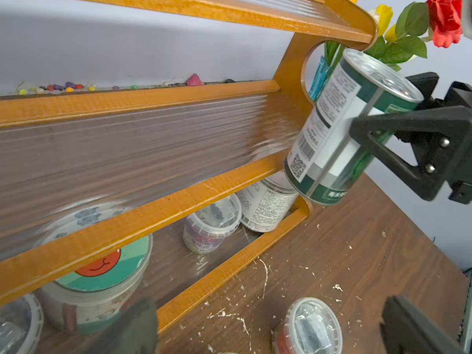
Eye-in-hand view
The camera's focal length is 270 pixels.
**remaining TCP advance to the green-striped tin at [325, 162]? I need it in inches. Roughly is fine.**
roughly 6 in

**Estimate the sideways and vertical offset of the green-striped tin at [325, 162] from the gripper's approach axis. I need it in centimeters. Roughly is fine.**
right by 5 cm and down by 2 cm

